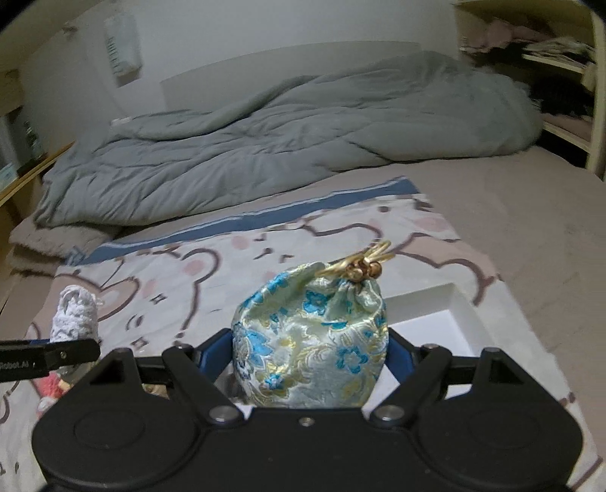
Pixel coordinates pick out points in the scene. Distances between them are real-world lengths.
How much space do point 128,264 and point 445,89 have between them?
112.2 cm

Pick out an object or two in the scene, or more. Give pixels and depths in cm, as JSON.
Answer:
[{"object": "blue-and-gold brocade pouch", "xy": [311, 340], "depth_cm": 11.2}, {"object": "white yarn", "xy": [74, 318], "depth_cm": 15.6}, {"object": "white tray", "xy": [450, 307], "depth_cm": 33.9}]

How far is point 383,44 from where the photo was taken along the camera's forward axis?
0.929 metres

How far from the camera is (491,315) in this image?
0.306 meters

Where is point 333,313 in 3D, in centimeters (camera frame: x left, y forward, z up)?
(-1.1, 12.0, -2.2)

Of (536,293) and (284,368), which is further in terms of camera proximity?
(536,293)

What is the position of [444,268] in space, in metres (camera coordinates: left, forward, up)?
(-0.201, 0.388, -0.008)

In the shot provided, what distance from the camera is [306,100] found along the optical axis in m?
0.874

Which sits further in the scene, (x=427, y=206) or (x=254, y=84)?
(x=254, y=84)

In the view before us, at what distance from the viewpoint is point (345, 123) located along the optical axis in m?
0.721

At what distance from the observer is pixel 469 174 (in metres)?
0.644

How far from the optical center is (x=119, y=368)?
0.069m

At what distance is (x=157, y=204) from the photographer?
2.274ft

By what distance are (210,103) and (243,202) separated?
64.6 cm

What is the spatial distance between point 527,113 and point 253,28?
109.5 centimetres

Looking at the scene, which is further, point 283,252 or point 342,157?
point 342,157

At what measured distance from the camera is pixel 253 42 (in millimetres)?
880

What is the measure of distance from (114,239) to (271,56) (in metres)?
0.921
